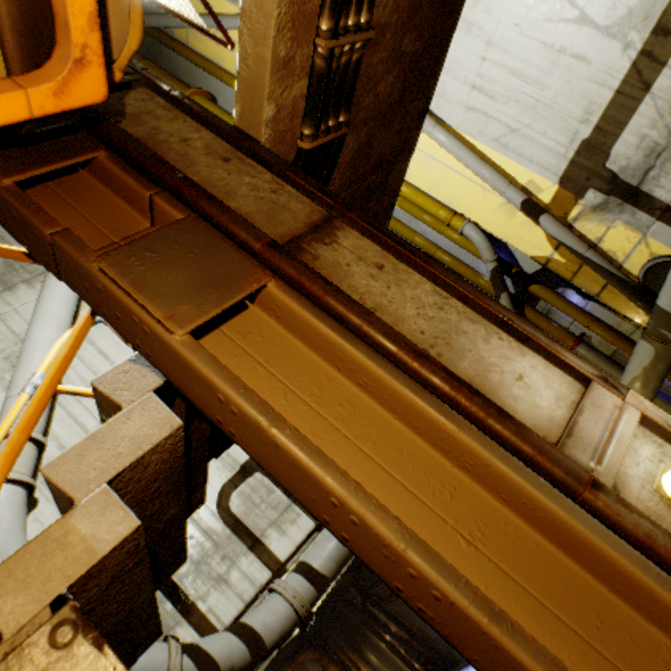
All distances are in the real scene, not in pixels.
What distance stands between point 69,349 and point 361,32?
2322 mm

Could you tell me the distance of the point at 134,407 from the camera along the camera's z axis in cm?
246

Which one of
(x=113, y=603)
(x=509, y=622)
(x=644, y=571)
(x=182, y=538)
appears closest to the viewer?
(x=509, y=622)

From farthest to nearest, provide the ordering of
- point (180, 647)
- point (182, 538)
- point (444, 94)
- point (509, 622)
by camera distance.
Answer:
point (444, 94)
point (180, 647)
point (182, 538)
point (509, 622)

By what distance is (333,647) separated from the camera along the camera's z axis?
22619 mm

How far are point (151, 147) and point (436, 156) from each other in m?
6.95

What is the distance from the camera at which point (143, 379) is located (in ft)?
8.43

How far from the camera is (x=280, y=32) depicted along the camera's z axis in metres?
2.36

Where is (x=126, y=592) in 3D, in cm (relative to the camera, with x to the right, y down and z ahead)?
(-97, 119, 254)

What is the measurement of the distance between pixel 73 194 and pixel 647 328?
6.92 m

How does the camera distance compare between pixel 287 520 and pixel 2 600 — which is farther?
pixel 287 520

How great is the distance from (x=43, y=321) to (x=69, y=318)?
363mm

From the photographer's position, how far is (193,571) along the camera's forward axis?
6.70 m

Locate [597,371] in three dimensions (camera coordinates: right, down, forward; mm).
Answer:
(1059, 138, 2026)

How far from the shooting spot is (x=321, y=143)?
10.1 feet

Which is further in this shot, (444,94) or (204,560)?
(444,94)

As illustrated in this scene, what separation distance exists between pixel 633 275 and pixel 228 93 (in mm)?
8940

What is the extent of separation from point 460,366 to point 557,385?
0.41 metres

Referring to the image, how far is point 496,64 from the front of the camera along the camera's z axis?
7.10 m

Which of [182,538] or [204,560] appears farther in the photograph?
[204,560]

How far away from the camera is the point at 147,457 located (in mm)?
2383

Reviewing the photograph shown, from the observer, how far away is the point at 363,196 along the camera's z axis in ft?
13.8

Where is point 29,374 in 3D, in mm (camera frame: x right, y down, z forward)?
(-3787, 452, 6552)
